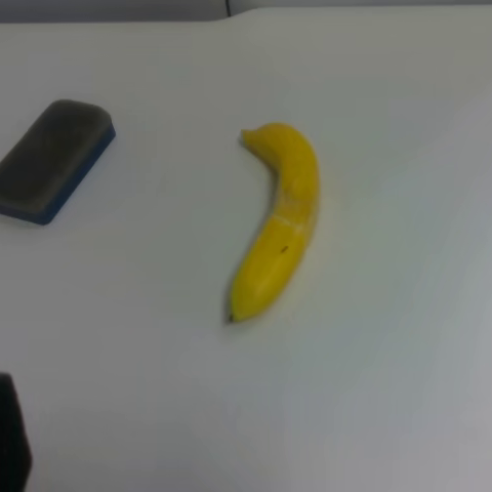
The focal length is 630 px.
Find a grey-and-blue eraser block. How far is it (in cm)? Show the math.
Position in the image: (39, 174)
Opposite edges: (8, 214), (90, 105)
Size in pixels = sqrt((90 - 8)^2 + (214 - 105)^2) = 136 px
Actual size ≈ 11.0 cm
Depth = focal length * actual size / size in pixels = 630 * 11.0 / 136 = 51.0 cm
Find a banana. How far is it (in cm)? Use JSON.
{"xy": [278, 144], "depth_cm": 47.9}
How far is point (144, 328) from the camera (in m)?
0.414
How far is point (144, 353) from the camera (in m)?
0.404
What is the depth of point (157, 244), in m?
0.453
